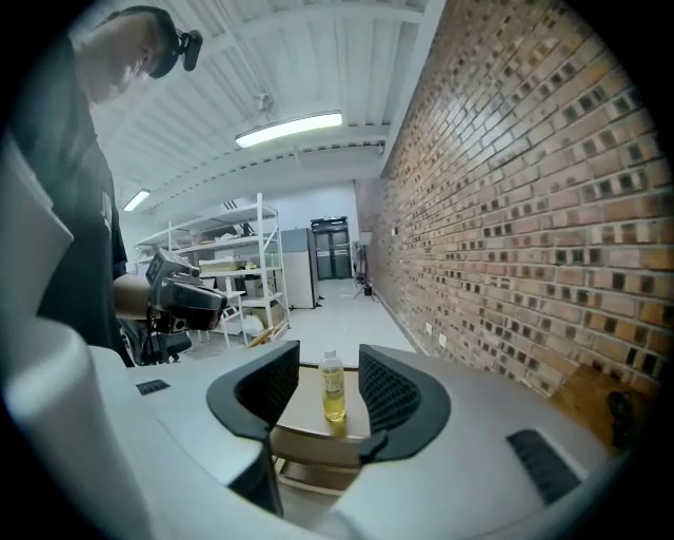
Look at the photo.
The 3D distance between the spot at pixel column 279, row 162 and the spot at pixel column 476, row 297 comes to 319 cm.
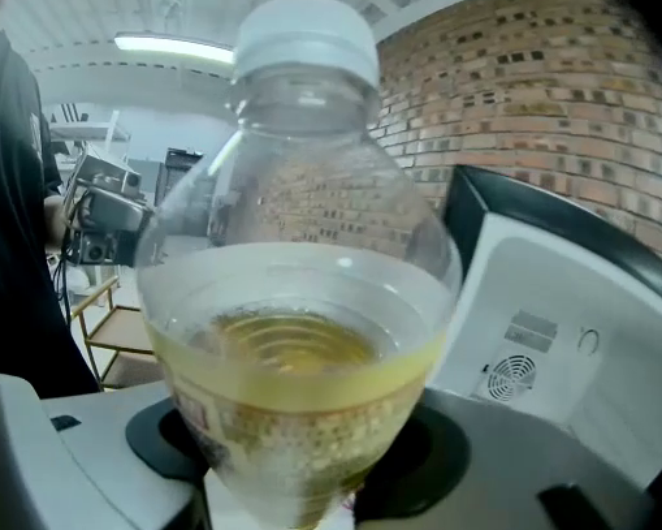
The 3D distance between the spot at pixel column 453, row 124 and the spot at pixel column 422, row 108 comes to 19 cm.
